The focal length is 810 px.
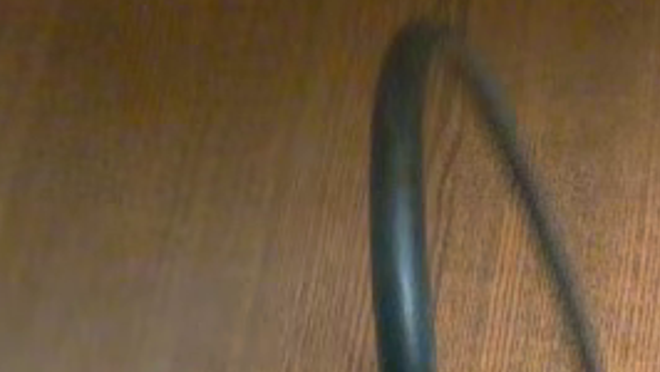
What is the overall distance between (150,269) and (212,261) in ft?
0.126

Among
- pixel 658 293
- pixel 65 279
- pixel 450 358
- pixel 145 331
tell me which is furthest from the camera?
pixel 65 279

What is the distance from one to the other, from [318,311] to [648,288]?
0.470ft

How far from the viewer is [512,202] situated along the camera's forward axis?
1.080 feet

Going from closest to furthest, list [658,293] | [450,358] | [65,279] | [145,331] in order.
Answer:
[658,293] → [450,358] → [145,331] → [65,279]

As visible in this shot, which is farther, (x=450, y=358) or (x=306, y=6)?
(x=306, y=6)

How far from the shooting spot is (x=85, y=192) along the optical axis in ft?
1.494

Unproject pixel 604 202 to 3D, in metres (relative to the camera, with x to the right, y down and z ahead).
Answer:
(0.109, 0.006, 0.310)

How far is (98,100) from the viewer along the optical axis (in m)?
0.474

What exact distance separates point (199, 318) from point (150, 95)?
0.133 meters

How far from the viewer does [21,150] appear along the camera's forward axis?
1.615 ft

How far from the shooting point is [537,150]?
0.331 meters

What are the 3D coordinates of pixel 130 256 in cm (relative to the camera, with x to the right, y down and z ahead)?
(-10.0, 3.7, 42.5)

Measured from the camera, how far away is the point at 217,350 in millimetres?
379

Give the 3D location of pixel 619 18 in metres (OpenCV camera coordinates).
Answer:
(0.122, -0.070, 0.332)

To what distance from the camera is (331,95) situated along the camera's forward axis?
1.292ft

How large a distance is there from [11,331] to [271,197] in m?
0.171

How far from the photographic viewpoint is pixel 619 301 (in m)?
0.294

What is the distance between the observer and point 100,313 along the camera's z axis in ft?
1.385

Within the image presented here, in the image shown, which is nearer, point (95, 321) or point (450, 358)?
point (450, 358)

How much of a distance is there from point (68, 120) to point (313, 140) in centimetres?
16.6
